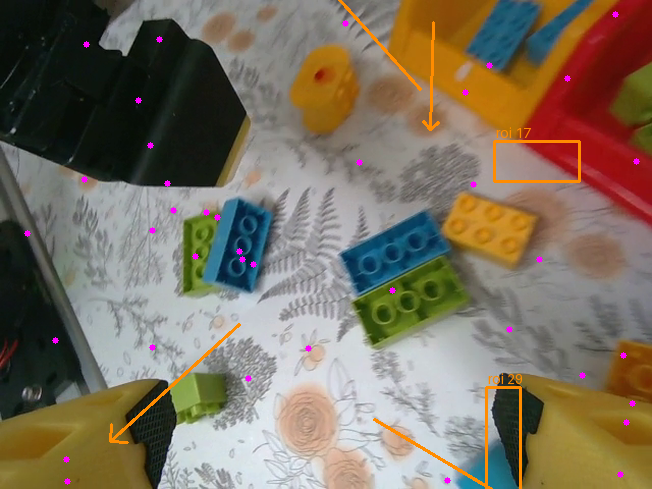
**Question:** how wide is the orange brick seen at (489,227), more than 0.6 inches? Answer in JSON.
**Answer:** {"value": true}

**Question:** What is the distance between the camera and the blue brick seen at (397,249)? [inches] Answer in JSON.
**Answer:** {"value_in": 10.1}

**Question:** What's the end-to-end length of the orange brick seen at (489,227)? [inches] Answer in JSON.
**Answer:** {"value_in": 1.9}

